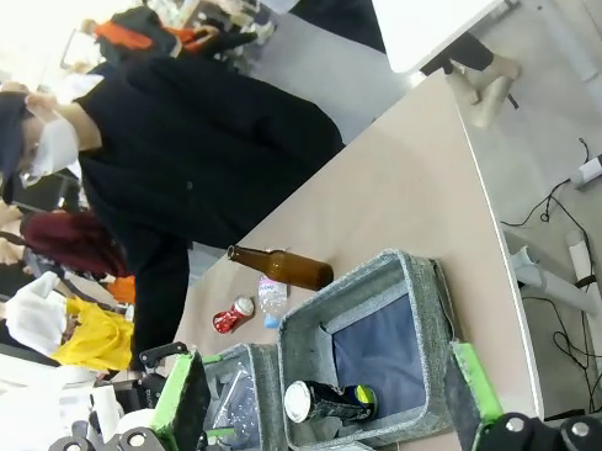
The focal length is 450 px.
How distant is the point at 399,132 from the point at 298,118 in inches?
14.62

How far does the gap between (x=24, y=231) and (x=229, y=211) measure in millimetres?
1612

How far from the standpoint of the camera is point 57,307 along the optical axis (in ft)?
8.162

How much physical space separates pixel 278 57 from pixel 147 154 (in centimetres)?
271.2

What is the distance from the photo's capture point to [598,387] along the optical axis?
1.068 meters

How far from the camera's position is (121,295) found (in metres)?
2.788

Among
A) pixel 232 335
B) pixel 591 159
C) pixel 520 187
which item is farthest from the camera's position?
pixel 520 187

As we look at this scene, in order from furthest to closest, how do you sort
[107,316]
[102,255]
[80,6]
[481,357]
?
1. [80,6]
2. [107,316]
3. [102,255]
4. [481,357]

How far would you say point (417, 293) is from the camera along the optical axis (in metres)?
0.512

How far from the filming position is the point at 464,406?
0.113 meters

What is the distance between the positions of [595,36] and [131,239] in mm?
1688

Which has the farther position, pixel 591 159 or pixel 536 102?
pixel 536 102

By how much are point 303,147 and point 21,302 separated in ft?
7.186

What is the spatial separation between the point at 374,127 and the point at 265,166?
338 mm

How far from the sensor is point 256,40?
3869 millimetres

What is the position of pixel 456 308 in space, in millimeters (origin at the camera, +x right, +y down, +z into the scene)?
(201, 107, 551)

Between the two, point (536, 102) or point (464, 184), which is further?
point (536, 102)

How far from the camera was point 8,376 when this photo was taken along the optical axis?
457.7cm

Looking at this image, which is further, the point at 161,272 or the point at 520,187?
the point at 520,187

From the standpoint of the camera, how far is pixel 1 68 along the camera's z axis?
14.351 ft

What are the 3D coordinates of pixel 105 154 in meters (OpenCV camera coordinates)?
(-0.461, -0.168, 0.979)

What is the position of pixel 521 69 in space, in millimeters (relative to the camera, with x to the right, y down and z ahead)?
(901, -648, 1614)

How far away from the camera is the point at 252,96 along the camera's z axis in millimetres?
1013
